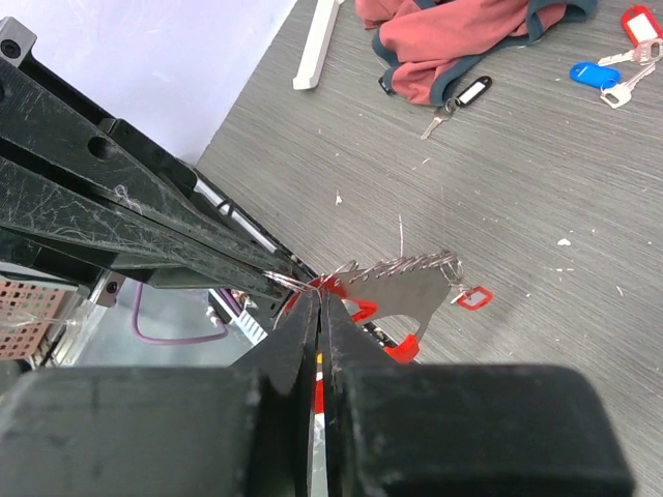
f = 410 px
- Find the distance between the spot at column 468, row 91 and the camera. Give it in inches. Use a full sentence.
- The depth of the spot at column 468, row 91 is 19.1 in.
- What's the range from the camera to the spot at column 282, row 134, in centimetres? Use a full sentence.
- The spot at column 282, row 134 lies at roughly 65.0 cm from the camera.
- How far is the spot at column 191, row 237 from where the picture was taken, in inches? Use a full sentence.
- In camera coordinates, the spot at column 191, row 237 has a depth of 5.9 in.
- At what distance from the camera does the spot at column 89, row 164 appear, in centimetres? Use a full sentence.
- The spot at column 89, row 164 has a depth from the camera of 13.8 cm.
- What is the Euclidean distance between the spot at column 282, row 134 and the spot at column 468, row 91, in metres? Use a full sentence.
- As the crow flies, the spot at column 282, row 134 to the spot at column 468, row 91 is 0.292 m.
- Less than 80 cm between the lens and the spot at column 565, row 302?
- yes
